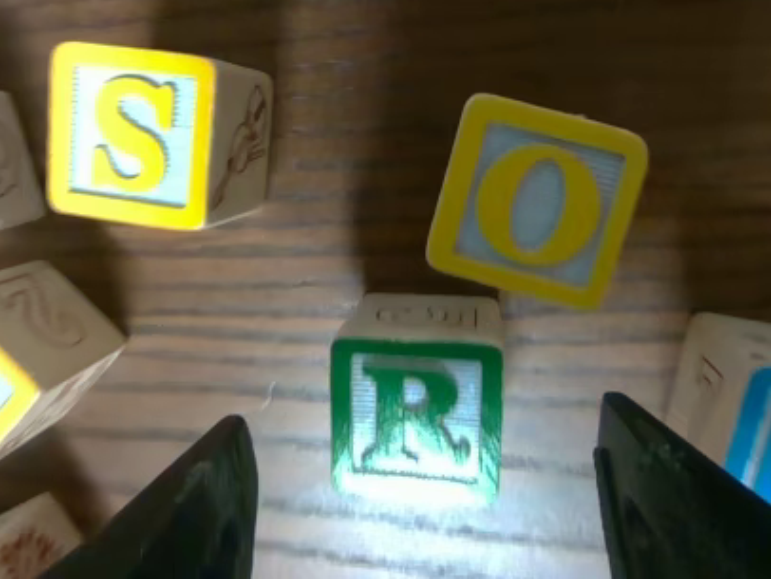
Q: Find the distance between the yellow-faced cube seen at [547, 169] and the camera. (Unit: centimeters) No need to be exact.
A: 10
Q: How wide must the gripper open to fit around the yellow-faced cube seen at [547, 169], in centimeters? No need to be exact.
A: 3
